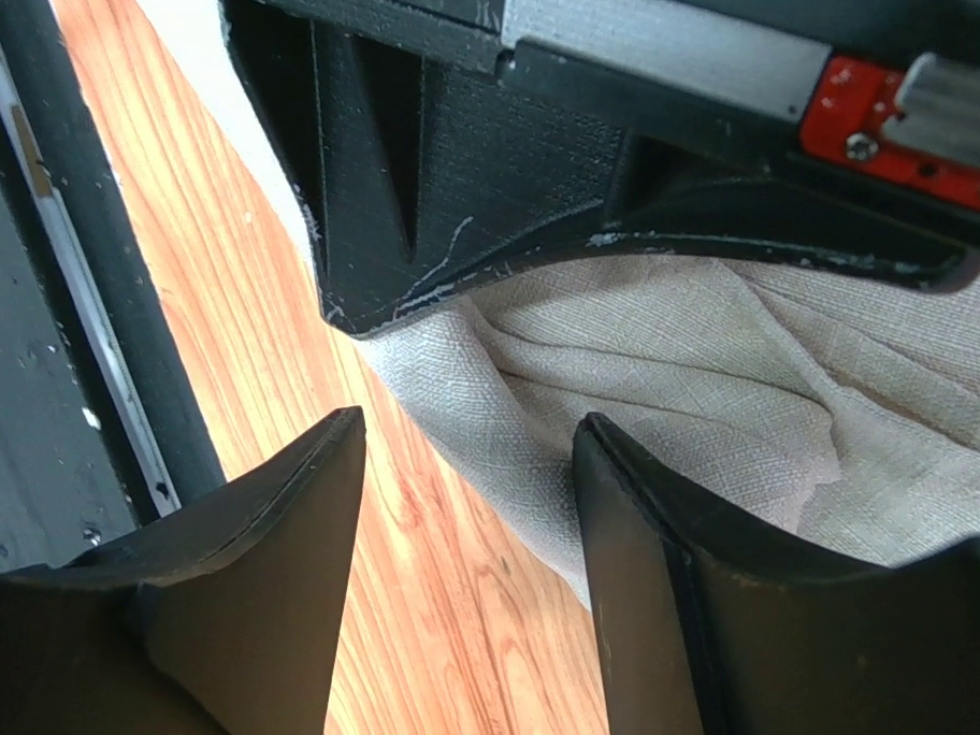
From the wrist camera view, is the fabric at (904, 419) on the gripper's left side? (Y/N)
N
